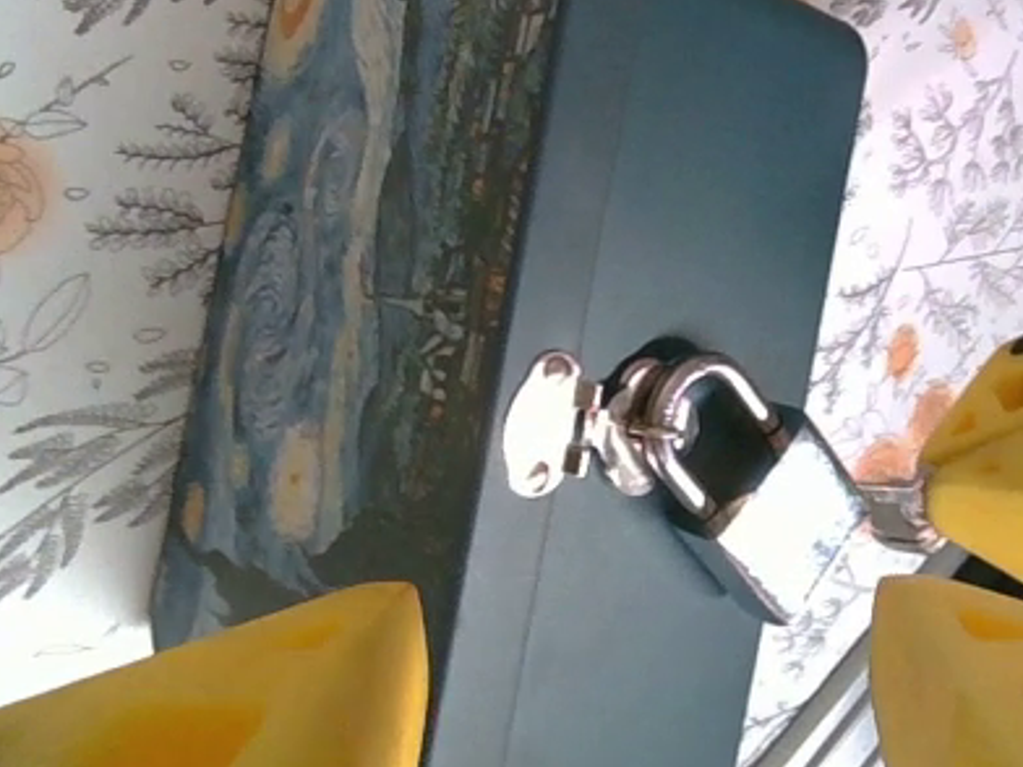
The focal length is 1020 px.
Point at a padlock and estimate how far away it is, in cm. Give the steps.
Position in the image: (768, 536)
Opposite edges: (682, 536), (810, 425)
Apparent size = √((810 - 682)² + (536 - 425)²) = 169 px
True size ≈ 3.0 cm
Distance = focal length × true size / apparent size = 1020 × 3.0 / 169 = 18.1 cm
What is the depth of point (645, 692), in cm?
17.8
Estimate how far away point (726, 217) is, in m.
0.179
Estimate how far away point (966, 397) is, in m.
0.227
